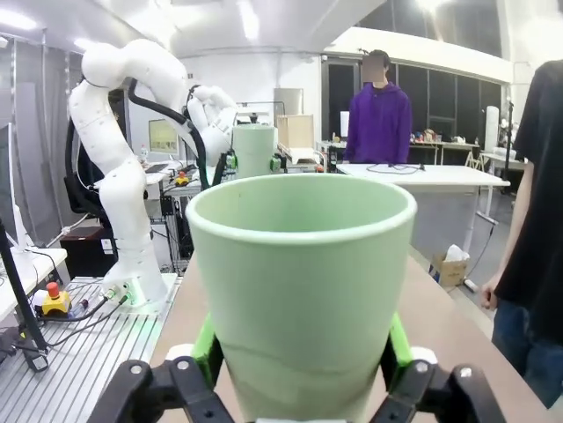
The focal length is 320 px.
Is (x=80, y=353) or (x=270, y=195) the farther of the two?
(x=80, y=353)

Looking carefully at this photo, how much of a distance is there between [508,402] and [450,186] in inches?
68.74

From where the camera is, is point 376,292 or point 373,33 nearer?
point 376,292

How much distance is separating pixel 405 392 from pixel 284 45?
5.964 m

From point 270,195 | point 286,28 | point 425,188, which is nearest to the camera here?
point 270,195

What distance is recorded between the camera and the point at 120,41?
3495 mm

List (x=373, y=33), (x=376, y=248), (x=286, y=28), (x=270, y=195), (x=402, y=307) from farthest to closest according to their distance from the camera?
(x=373, y=33)
(x=286, y=28)
(x=402, y=307)
(x=270, y=195)
(x=376, y=248)

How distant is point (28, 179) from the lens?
264.1cm

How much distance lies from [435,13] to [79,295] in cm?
696.2

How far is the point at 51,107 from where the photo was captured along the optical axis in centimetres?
298.3

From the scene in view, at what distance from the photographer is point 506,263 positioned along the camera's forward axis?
64.3cm

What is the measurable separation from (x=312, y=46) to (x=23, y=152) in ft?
16.296

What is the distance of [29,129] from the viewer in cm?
257.9

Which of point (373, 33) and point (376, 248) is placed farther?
point (373, 33)

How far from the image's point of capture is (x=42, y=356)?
55.3cm

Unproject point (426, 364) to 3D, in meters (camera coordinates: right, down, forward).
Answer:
(0.048, 0.047, 0.090)

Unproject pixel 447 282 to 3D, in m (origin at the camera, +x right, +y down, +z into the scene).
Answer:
(1.380, 0.498, 2.350)

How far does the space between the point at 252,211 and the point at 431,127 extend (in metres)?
7.172

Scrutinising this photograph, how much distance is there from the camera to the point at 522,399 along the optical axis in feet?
1.062

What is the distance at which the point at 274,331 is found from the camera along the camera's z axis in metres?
0.080

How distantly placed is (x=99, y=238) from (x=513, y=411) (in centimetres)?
228.2

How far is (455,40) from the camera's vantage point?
4.914 meters

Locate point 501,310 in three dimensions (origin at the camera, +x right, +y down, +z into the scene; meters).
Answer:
(0.584, 0.233, 0.671)
